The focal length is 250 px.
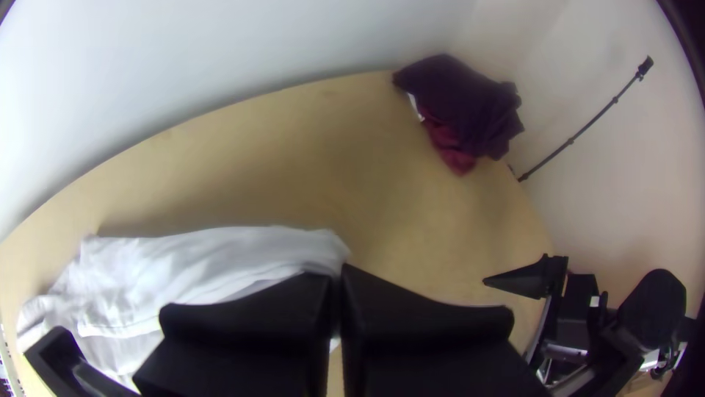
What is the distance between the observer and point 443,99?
418mm

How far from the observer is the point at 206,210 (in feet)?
1.01

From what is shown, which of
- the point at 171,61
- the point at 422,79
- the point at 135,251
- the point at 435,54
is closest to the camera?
the point at 135,251

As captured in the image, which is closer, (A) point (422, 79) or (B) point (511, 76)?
(A) point (422, 79)

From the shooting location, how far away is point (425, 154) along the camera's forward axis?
0.43 metres

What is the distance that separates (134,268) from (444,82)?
24.05 inches

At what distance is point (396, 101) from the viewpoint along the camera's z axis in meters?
0.48

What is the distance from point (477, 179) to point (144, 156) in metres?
0.60

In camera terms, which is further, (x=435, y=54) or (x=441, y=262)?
(x=435, y=54)

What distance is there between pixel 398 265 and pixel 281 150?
0.783ft

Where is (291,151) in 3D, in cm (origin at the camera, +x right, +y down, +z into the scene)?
(-6.5, -7.9, 37.5)

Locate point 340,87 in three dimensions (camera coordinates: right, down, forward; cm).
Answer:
(1.1, -22.7, 46.3)

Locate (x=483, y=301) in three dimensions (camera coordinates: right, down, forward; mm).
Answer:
(237, 157, 332)

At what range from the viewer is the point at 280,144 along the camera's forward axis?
0.38m

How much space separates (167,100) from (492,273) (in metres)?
0.68

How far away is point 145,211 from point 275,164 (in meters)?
0.21

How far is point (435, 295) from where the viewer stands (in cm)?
32.3

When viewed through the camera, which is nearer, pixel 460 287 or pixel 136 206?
pixel 136 206

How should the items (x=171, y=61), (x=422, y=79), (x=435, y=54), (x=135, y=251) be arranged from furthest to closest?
(x=435, y=54)
(x=422, y=79)
(x=171, y=61)
(x=135, y=251)

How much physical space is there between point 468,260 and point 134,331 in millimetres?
496

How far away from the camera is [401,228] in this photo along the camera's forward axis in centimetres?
35.8

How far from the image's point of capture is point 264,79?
1.630ft

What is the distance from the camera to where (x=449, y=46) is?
0.69 m
